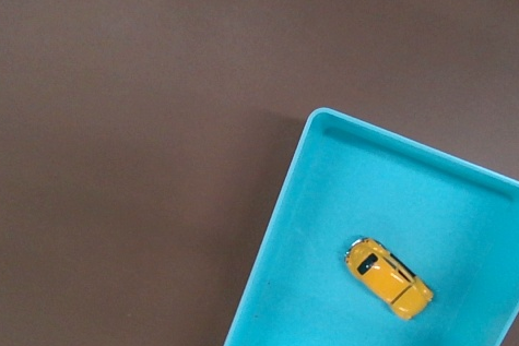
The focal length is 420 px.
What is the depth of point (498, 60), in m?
0.436
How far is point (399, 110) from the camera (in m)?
0.458
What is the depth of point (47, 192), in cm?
52.6
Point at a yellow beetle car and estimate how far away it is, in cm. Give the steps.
Pixel: (370, 262)
Opposite edges: (352, 245), (422, 309)
Apparent size = √((422 - 352)² + (309 - 245)²) = 95 px
Actual size ≈ 10.5 cm
Depth = focal length · actual size / apparent size = 420 · 10.5 / 95 = 46.4 cm
